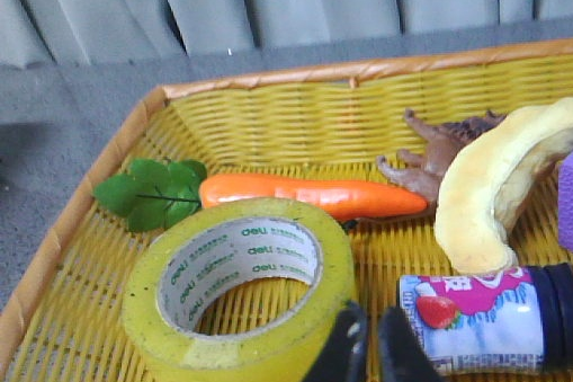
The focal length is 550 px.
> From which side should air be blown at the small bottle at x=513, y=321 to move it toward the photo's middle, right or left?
right
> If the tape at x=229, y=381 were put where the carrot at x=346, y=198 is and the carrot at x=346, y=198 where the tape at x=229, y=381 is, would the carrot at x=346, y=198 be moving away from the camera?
no
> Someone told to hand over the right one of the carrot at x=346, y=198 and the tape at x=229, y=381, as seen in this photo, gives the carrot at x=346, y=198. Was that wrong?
no
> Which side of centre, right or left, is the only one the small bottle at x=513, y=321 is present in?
right
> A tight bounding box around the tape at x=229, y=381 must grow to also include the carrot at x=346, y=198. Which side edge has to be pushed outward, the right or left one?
right
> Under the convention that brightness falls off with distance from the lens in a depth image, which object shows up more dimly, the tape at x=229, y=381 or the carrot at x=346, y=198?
the carrot
